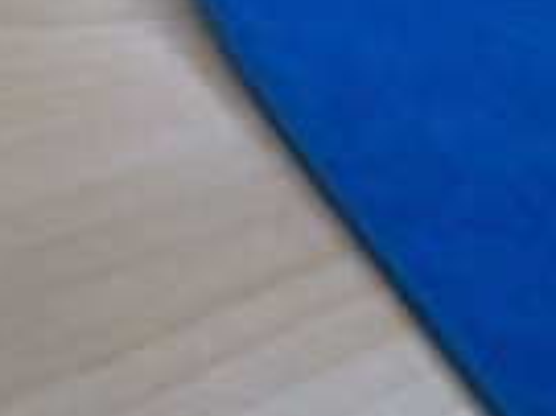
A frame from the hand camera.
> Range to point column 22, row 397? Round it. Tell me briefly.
The camera is 0.16 m from point column 22, row 397.
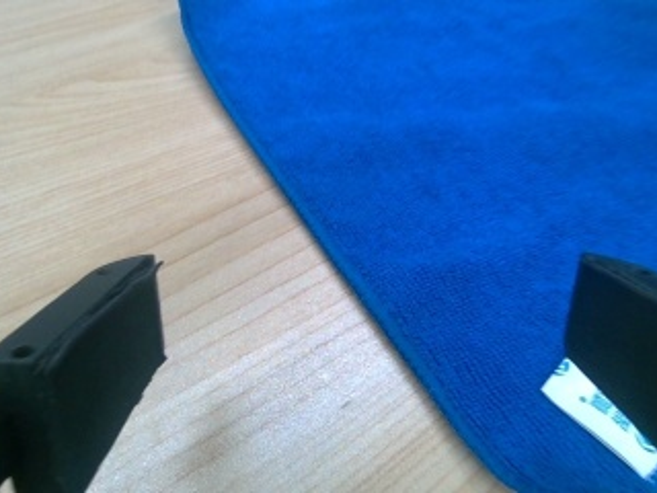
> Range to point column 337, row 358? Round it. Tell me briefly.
The camera is 0.14 m from point column 337, row 358.
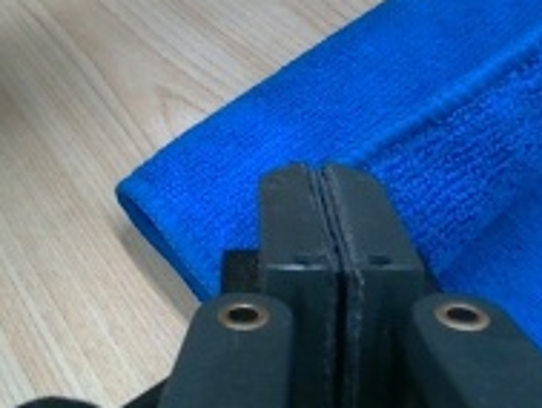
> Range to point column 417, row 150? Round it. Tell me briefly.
The camera is 0.14 m from point column 417, row 150.
